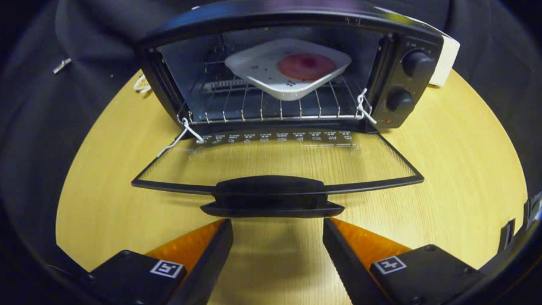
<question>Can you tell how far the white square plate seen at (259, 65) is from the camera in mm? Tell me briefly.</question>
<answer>243 millimetres.</answer>
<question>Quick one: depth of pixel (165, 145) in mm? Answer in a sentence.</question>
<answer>I'd estimate 286 millimetres.</answer>
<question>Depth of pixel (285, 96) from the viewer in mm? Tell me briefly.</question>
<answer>Looks like 205 millimetres.</answer>
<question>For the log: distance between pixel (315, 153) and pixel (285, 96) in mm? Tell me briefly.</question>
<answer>Roughly 94 millimetres in a straight line.</answer>
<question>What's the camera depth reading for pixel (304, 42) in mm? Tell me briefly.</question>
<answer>Looks like 279 millimetres.</answer>
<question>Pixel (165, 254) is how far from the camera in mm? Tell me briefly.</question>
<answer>87 millimetres or so.</answer>
